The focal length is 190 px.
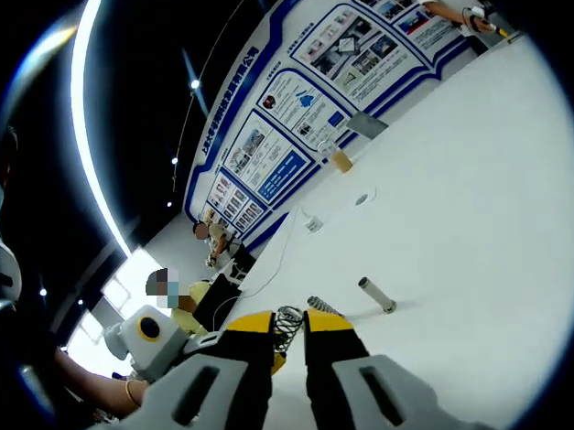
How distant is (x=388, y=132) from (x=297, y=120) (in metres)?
1.58

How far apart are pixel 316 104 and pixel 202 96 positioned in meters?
1.74

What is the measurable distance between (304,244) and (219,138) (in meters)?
2.74

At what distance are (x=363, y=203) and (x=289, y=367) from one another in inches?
15.26

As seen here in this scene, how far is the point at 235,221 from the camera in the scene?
389.7 centimetres

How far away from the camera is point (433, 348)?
0.10 m

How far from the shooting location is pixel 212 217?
13.733 feet

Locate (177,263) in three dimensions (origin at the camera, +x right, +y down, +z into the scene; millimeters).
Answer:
(-2778, 1190, 4192)

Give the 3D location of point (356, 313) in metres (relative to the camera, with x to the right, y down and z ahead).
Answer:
(0.089, 0.127, 0.214)

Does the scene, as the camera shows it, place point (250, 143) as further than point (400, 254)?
Yes

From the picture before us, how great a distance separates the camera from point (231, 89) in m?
2.11

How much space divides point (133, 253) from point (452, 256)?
5358mm

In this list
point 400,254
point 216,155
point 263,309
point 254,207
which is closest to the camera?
point 400,254

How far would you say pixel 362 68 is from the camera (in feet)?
4.63

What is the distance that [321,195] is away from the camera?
0.90 metres

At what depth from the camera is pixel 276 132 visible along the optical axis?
2.31 metres

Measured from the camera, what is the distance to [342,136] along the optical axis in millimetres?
2016

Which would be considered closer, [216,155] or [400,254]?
[400,254]

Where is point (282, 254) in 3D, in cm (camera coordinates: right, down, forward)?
(-1.7, 14.5, 69.4)

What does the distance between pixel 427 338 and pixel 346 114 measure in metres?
2.17

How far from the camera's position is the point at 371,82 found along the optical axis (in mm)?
1483

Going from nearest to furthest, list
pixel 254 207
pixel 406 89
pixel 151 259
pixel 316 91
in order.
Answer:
pixel 406 89 < pixel 316 91 < pixel 254 207 < pixel 151 259

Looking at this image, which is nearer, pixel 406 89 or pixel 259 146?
pixel 406 89
